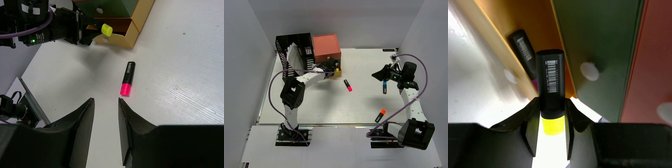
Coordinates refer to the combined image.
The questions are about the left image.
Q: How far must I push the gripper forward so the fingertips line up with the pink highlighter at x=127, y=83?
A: Approximately 17.4 cm.
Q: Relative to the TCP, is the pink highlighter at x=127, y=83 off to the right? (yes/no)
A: Yes.
